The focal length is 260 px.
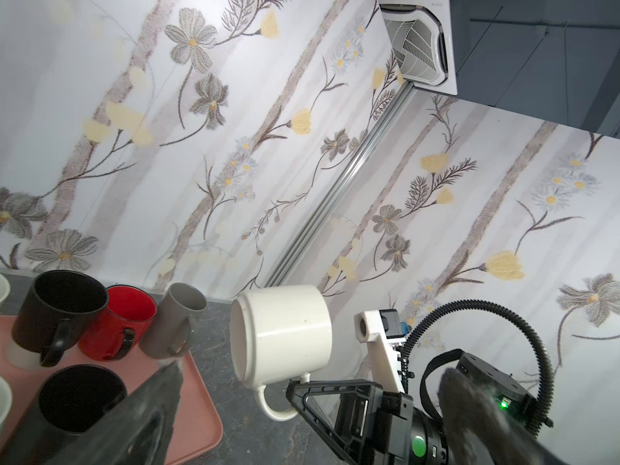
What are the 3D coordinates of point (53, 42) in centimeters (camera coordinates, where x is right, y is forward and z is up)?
(-39.1, 39.1, 27.1)

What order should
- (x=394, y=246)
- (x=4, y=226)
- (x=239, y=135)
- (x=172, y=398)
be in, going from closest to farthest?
(x=172, y=398) → (x=4, y=226) → (x=239, y=135) → (x=394, y=246)

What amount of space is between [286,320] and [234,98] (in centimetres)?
54.4

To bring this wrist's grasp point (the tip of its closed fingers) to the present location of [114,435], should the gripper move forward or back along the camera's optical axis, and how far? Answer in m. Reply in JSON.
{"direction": "back", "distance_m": 0.030}

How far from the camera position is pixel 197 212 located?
0.682m

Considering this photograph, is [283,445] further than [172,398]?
Yes

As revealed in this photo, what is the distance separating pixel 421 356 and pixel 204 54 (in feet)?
2.752

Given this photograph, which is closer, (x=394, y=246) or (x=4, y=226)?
(x=4, y=226)

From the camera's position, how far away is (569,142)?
25.62 inches

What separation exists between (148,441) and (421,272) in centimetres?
76.3

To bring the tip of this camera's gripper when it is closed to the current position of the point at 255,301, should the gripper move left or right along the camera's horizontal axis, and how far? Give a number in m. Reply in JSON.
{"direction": "left", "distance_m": 0.048}

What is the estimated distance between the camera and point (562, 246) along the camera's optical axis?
0.607m

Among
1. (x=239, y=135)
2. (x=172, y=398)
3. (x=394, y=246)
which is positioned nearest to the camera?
(x=172, y=398)

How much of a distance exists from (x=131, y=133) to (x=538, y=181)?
3.117 ft

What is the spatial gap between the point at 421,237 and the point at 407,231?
0.044 metres

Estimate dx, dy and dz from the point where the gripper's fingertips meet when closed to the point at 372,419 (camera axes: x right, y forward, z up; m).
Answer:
(0.060, 0.150, -0.114)

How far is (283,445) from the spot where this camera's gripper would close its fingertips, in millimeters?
553

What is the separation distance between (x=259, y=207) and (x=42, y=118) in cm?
49.0

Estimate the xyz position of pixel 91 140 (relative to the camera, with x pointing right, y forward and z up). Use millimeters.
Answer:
(-403, 475, 158)

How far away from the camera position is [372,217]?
0.872 m

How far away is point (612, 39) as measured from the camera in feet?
7.147

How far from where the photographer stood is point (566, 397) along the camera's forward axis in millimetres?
540

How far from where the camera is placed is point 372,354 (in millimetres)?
300

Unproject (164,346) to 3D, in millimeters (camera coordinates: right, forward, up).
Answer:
(-273, 486, -199)

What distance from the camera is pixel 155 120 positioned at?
0.524m

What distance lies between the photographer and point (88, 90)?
0.441 metres

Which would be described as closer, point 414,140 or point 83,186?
point 83,186
